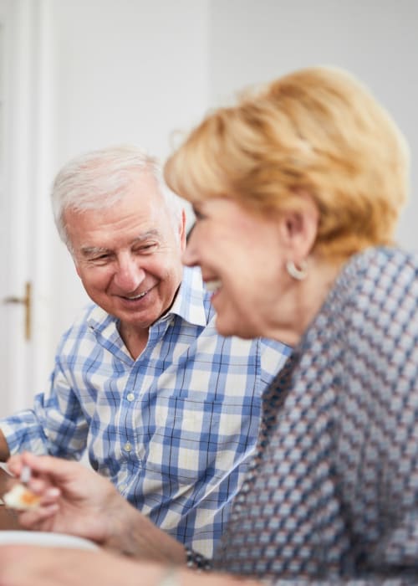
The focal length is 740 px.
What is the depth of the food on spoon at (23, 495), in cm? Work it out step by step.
Edges: (3, 498), (39, 498)
Real span across the view ≈ 5.0 cm
Apparent span = 39 - 3 = 36 px
Distance = focal length × real span / apparent span = 740 × 5.0 / 36 = 102.8 cm
